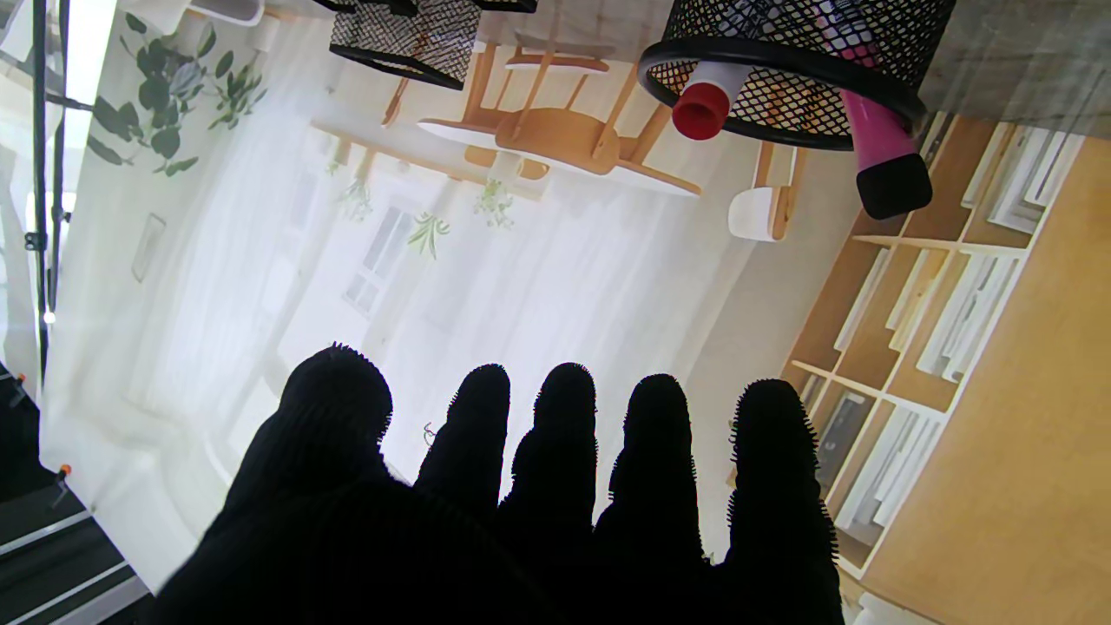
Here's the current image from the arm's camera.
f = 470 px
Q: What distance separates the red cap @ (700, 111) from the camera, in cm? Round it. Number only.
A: 13
